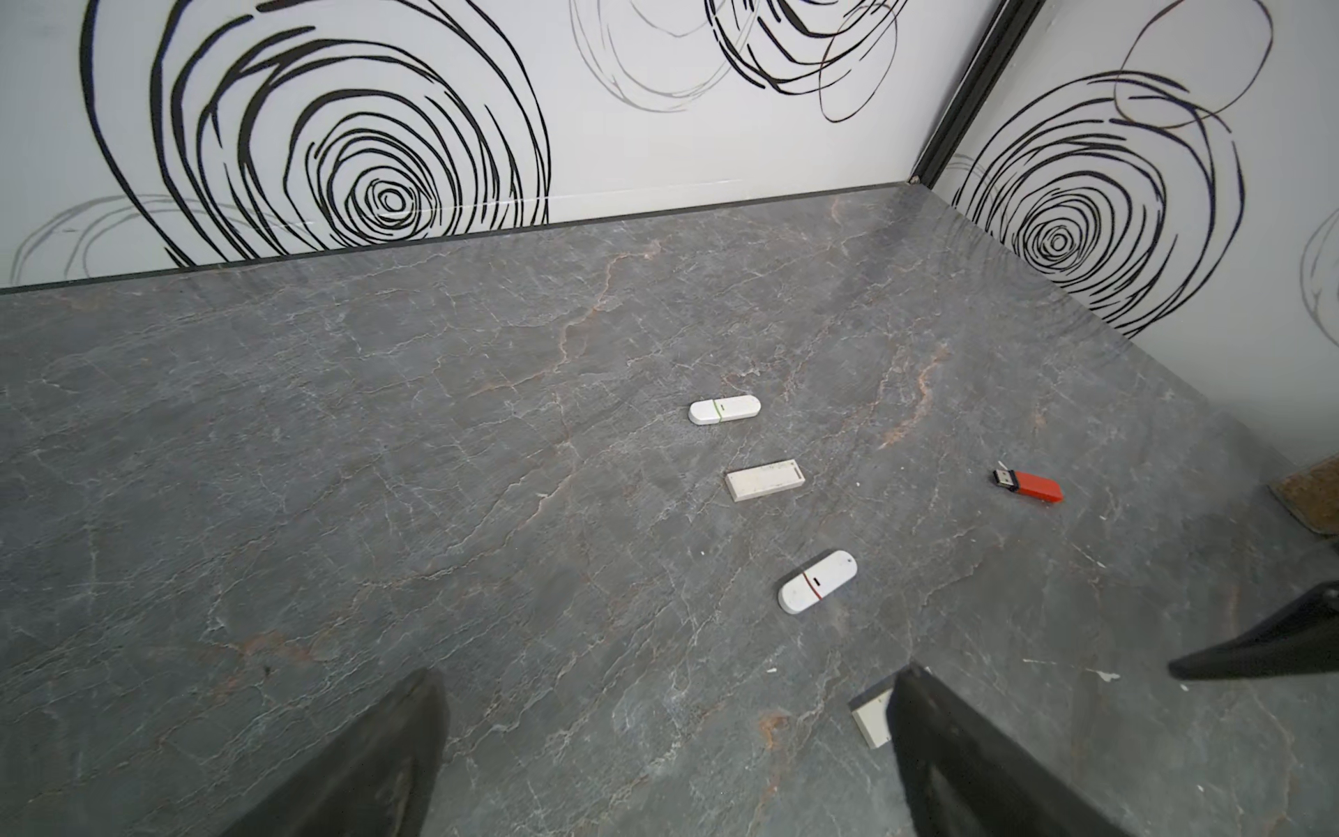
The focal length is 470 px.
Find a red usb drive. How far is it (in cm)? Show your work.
Location: (1025, 483)
Edges: (992, 474), (1062, 494)
Size in the image = sqrt((1062 - 992)**2 + (494 - 474)**2) = 73 px
Actual size ~ 5.7 cm
Depth = focal length * actual size / size in the image = 470 * 5.7 / 73 = 36.7 cm
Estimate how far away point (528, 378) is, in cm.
35.0
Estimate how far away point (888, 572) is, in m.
0.313
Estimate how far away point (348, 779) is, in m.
0.067
